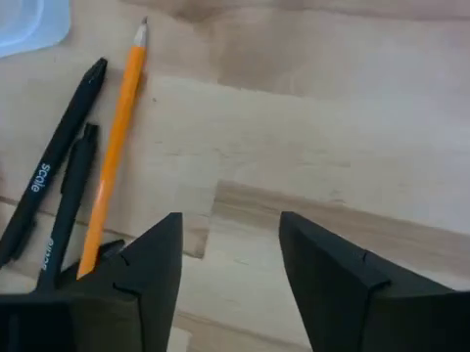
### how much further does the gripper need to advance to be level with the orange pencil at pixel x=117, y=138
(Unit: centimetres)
5.9 centimetres.

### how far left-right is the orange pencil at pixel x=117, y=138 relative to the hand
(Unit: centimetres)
5.6 centimetres left.

